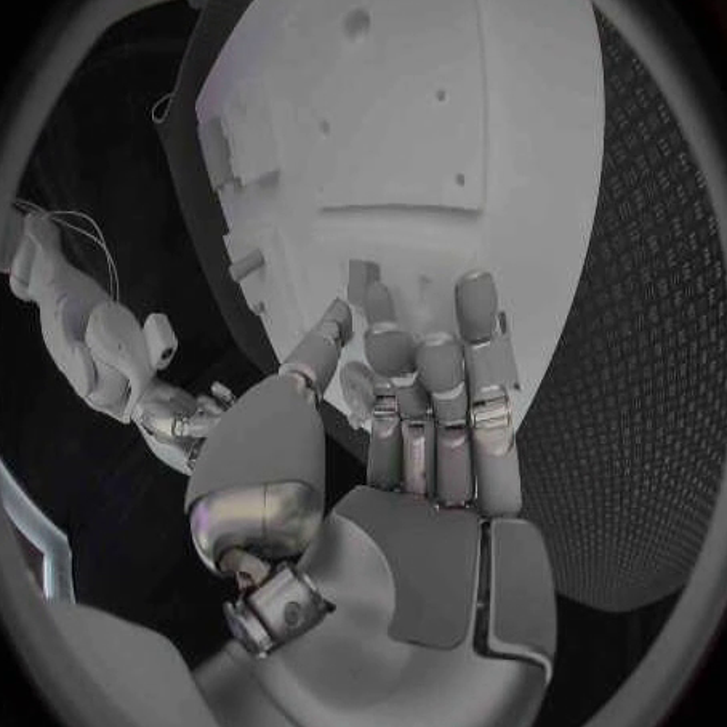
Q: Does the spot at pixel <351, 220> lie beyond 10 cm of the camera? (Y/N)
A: Y
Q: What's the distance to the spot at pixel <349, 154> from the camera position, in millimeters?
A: 101 mm
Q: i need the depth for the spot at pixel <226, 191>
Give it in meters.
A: 0.212 m
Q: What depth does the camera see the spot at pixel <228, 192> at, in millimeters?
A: 212 mm
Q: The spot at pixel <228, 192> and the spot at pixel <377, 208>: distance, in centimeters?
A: 22.2 cm
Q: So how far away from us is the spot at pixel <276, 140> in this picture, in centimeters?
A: 12.7 cm
